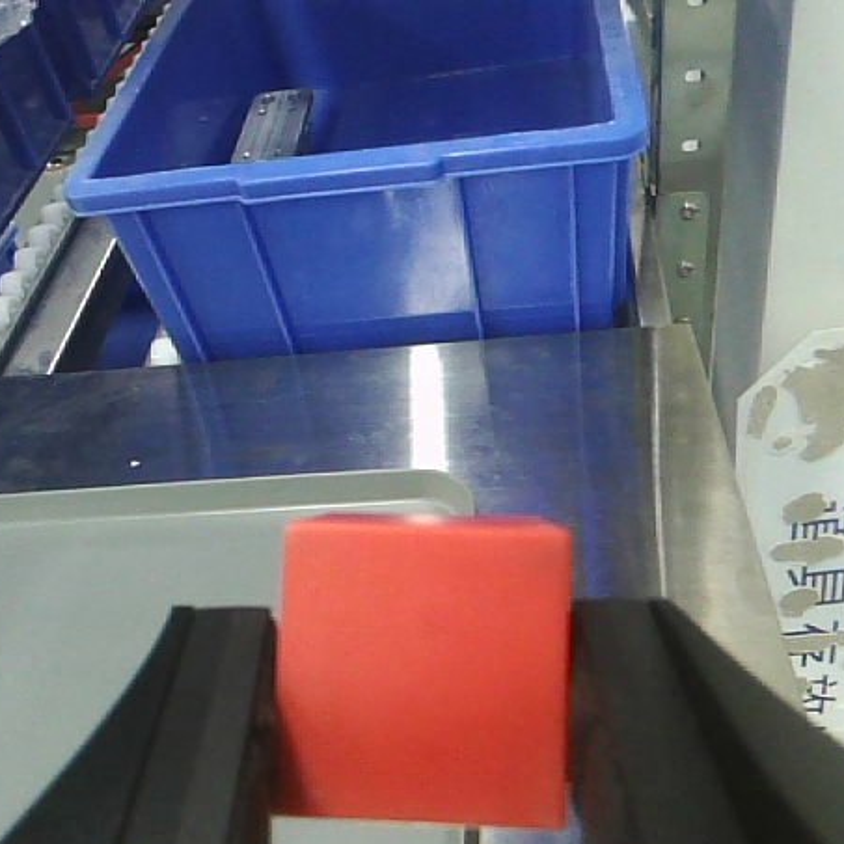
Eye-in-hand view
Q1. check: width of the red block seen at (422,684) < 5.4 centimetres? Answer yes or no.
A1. yes

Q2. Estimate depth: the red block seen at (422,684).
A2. 10.4 centimetres

